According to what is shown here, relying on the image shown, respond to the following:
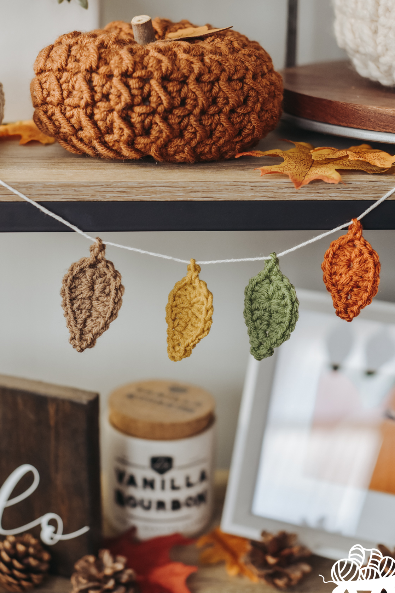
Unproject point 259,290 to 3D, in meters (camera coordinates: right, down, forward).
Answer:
(0.05, -0.01, 0.45)

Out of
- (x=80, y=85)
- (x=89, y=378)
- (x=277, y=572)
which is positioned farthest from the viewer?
(x=89, y=378)

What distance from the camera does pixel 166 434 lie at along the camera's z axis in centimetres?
69

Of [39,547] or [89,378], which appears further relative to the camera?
[89,378]

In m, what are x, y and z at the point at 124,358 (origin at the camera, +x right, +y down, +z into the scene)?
(-0.11, 0.09, 0.81)

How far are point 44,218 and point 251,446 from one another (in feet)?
1.40

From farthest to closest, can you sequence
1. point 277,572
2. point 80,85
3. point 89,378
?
point 89,378 → point 277,572 → point 80,85

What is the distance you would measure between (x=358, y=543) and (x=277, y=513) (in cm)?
10

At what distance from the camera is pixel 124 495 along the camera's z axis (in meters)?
0.71

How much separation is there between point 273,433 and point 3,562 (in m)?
0.35

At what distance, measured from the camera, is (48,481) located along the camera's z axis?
2.16 ft

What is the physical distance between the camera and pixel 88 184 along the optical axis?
42cm

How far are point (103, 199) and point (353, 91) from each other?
0.27 metres

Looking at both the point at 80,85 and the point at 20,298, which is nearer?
the point at 80,85

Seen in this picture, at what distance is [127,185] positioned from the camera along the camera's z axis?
1.38 feet

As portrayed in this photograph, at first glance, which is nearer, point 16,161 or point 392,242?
point 16,161

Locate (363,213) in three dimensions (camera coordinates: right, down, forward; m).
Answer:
(0.13, -0.07, 0.44)

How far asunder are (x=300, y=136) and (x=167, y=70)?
199 millimetres

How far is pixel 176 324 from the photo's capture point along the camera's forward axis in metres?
0.46

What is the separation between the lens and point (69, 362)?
798mm

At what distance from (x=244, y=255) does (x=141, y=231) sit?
35 cm

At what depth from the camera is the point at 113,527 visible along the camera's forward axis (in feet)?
2.42

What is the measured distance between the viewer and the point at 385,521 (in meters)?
0.69
